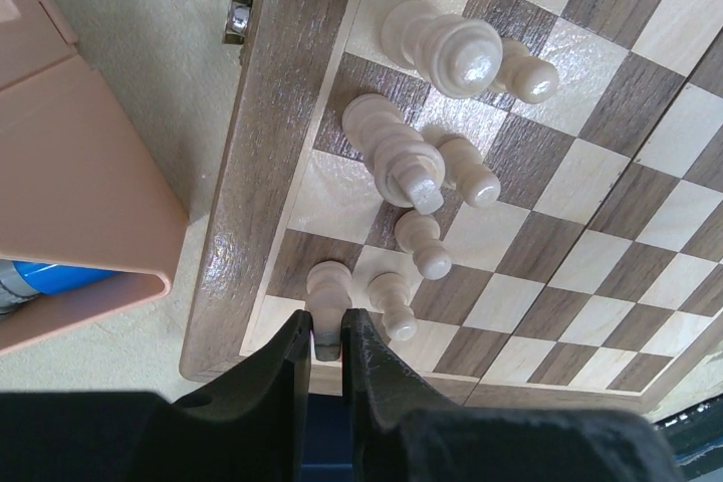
Q1. What lateral offset separates the pale pawn at (328,286) from the gripper's fingertips (millimeters)?
A1. Around 2 mm left.

Q2. How far ahead along the tool axis is the pale pawn at (328,286) from the TCP (millimeters)?
A2. Around 11 mm to go.

